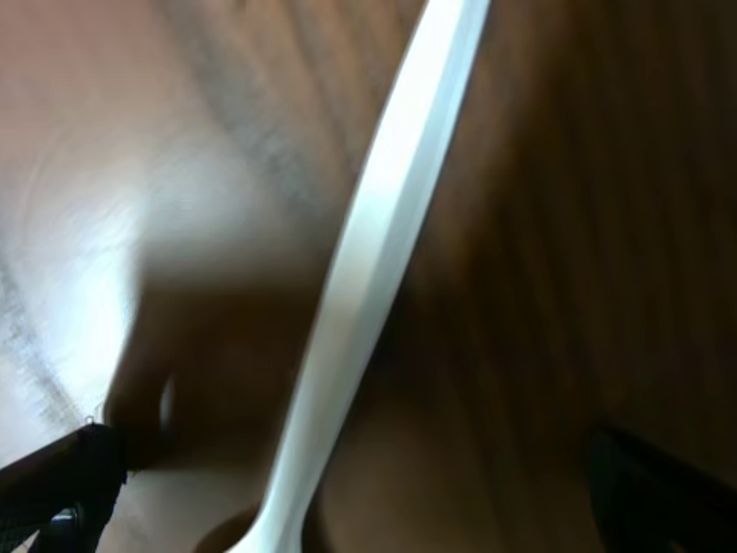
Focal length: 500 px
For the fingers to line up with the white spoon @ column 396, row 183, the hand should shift 0.009 m to the right.
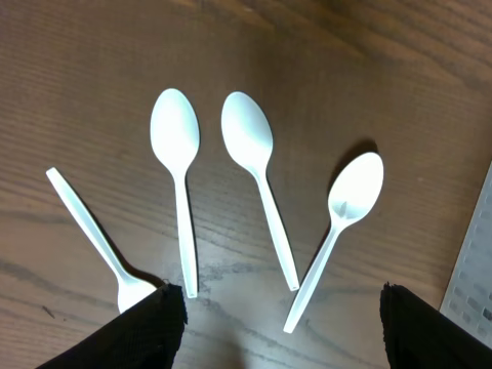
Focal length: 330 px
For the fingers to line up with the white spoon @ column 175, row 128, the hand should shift 0.079 m to the left.
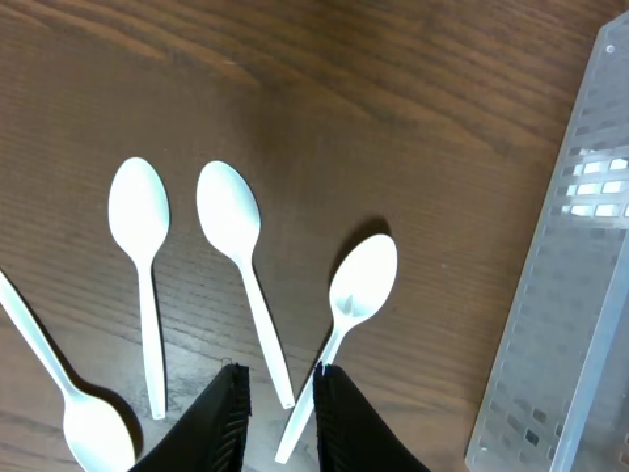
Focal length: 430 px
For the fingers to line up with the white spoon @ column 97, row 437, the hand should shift 0.116 m to the left.
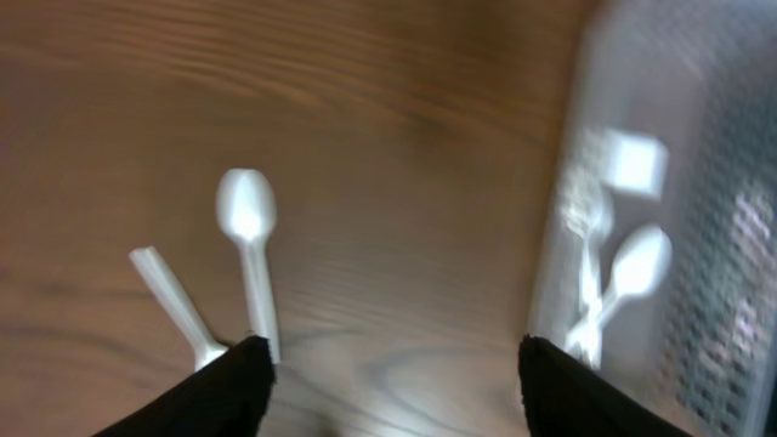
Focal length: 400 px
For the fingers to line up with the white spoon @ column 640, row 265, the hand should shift 0.212 m to the right.
